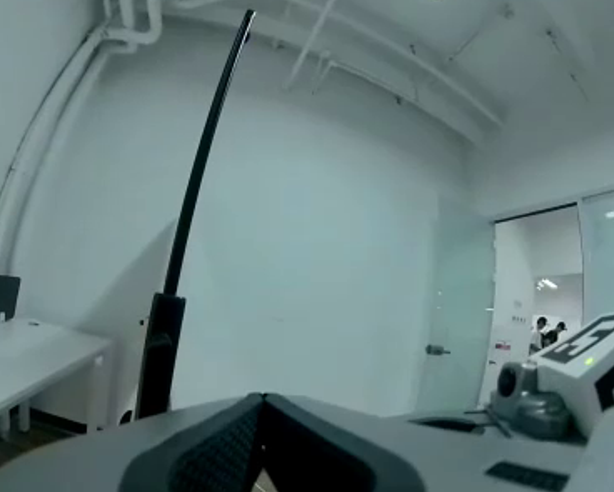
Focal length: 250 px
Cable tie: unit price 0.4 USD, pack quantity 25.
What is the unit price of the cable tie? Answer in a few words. 0.4 USD
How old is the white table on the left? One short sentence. I can't tell its age from the photo.
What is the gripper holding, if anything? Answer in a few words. Nothing that can be seen
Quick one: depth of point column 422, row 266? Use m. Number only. 2.3
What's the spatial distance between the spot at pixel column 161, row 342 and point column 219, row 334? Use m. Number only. 1.4
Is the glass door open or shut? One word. Open
